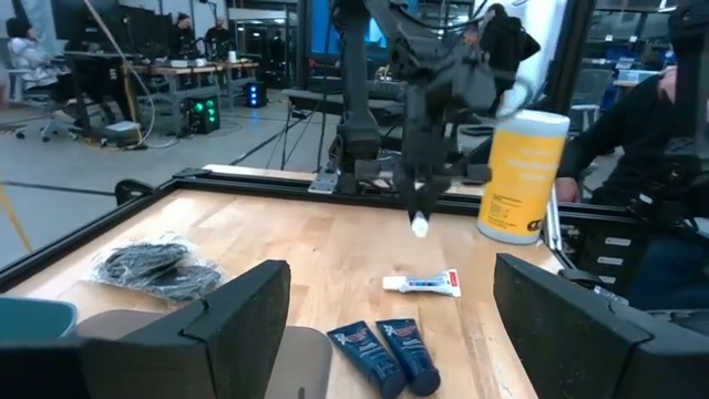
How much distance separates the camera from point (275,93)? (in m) 5.62
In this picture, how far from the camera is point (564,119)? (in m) 0.55
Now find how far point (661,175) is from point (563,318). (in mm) 794
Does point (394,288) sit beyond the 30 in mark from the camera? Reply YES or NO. NO
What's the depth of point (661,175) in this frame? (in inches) 26
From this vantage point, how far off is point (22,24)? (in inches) 141
